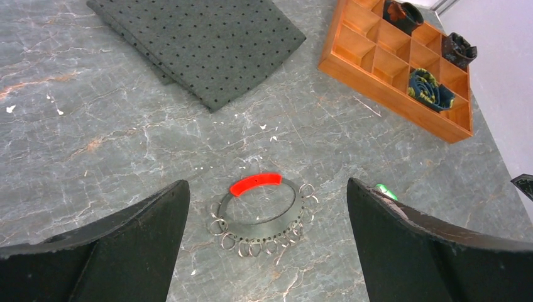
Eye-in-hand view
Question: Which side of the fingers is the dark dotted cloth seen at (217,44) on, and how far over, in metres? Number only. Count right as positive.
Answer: -0.080

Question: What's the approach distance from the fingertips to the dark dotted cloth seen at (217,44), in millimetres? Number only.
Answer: 319

